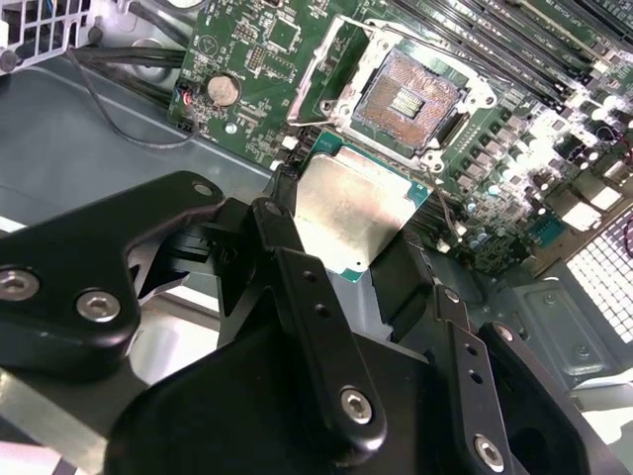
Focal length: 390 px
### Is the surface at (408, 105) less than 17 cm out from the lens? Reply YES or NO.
NO.

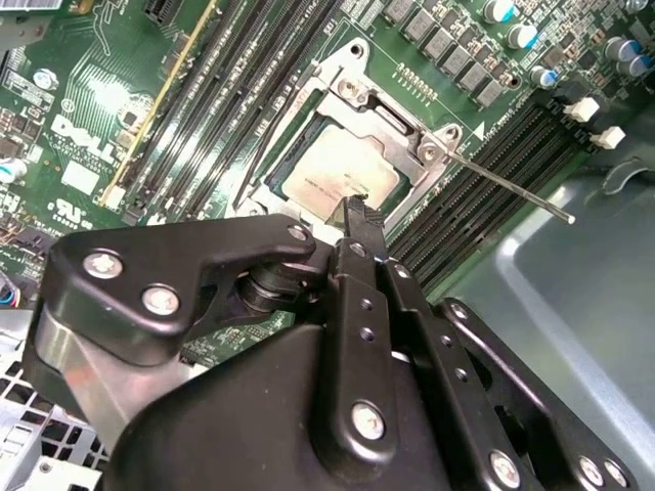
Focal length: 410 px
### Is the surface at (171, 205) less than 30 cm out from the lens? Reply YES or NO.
YES.

